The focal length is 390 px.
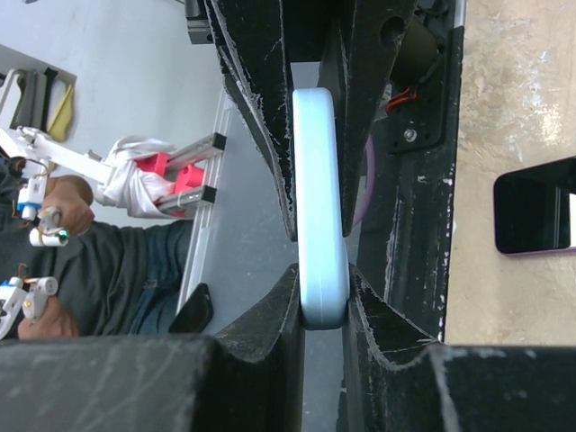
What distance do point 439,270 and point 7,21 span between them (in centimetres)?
263.2

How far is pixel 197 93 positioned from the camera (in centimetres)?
271.4

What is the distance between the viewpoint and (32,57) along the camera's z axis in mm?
2212

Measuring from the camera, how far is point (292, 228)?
14.8 centimetres

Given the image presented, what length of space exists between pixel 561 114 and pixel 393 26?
255 millimetres

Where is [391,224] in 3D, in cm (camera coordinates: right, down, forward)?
(10.8, 0.9, 40.0)

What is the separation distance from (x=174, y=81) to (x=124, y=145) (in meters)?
1.842

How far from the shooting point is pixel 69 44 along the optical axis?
7.620 feet

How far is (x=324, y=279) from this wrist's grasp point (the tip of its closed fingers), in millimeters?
48

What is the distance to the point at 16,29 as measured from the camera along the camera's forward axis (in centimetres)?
219.1

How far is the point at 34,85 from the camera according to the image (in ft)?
7.261

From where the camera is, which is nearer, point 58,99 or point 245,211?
point 245,211

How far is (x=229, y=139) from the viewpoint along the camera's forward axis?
780 mm

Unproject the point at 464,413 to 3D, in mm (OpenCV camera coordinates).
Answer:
(14, 15, 29)

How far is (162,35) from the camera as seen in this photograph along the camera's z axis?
263.0 centimetres

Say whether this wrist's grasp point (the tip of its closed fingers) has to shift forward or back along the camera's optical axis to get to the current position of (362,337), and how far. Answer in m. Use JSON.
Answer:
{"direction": "back", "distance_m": 0.071}

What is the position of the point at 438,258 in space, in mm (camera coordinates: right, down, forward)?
(139, 40, 349)

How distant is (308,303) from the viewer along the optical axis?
0.102 m

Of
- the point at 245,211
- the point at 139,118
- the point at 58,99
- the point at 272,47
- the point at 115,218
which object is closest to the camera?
the point at 272,47

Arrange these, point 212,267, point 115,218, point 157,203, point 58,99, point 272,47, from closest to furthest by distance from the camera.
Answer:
point 272,47
point 212,267
point 157,203
point 115,218
point 58,99

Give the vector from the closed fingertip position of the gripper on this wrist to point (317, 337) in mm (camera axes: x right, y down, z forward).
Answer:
(21, 113, 301)

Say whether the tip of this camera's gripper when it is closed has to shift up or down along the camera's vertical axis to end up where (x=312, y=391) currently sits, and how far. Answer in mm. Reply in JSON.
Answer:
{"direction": "down", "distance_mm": 170}

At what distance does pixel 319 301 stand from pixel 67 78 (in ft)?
8.619

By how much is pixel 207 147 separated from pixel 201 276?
0.842 feet

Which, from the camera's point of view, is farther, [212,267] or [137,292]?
[137,292]

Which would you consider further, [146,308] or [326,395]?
[146,308]

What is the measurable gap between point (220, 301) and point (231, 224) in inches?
5.12
